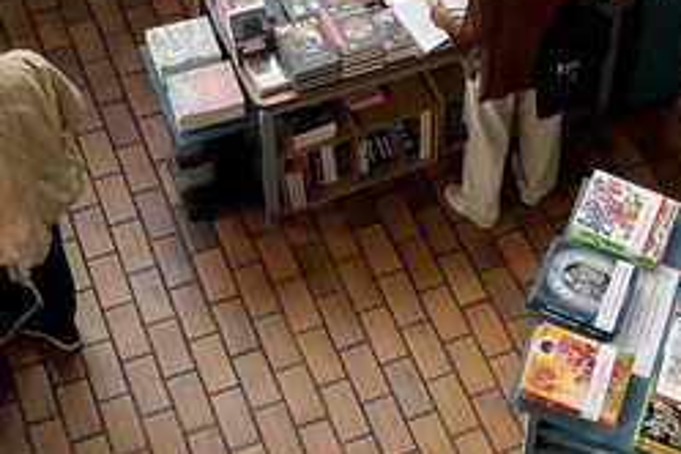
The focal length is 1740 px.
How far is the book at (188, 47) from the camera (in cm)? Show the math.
Endpoints: (146, 54), (215, 35)
True span ≈ 27.4 cm
Span in pixels = sqrt((215 - 146)^2 + (54 - 35)^2) = 72 px
Distance from the camera = focal length * true span / span in pixels = 1740 * 27.4 / 72 = 662.2 cm
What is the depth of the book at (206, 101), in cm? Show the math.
Endpoints: (170, 106), (241, 88)
True span ≈ 27.1 cm
Span in pixels = sqrt((241 - 170)^2 + (106 - 88)^2) = 73 px
Distance from the camera = focal length * true span / span in pixels = 1740 * 27.1 / 73 = 645.9 cm
